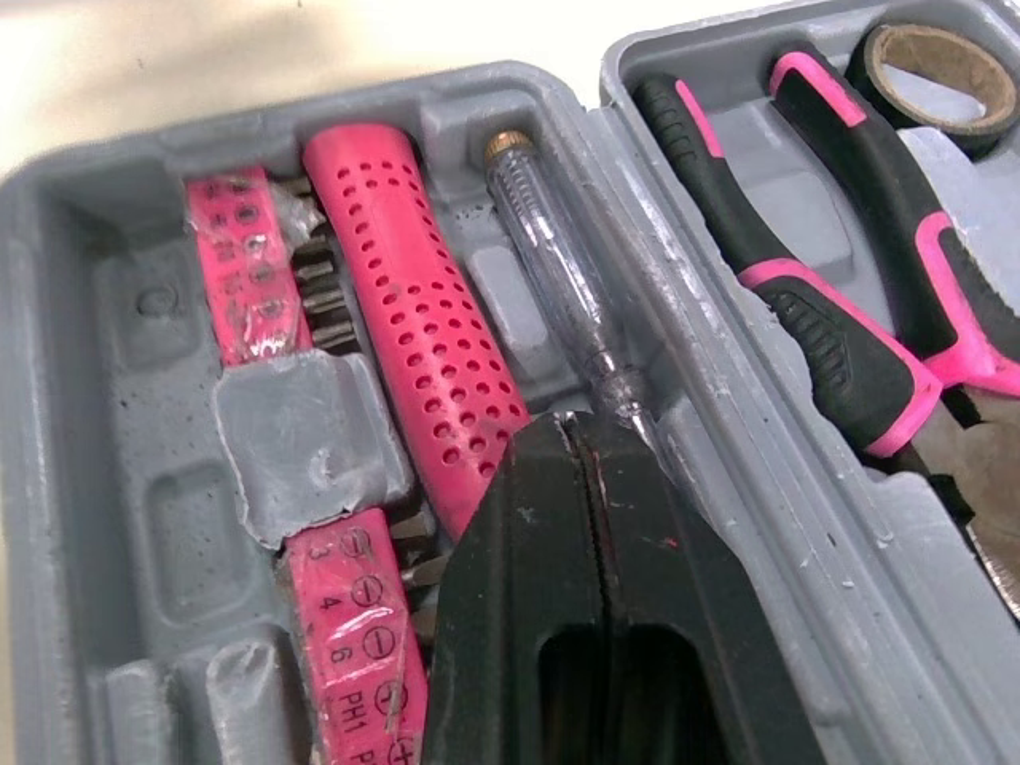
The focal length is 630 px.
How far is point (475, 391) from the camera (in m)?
0.105
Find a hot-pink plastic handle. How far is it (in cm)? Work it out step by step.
Pixel: (418, 343)
Opposite edges: (372, 342), (475, 300)
Size in pixels = √((475 − 372)² + (342 − 300)²) = 111 px
True size ≈ 2.0 cm
Distance from the camera = focal length × true size / size in pixels = 630 × 2.0 / 111 = 11.4 cm
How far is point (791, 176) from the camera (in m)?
0.139
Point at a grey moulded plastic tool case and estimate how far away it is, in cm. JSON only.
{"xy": [160, 528], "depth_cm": 10.3}
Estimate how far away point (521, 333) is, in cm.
12.0
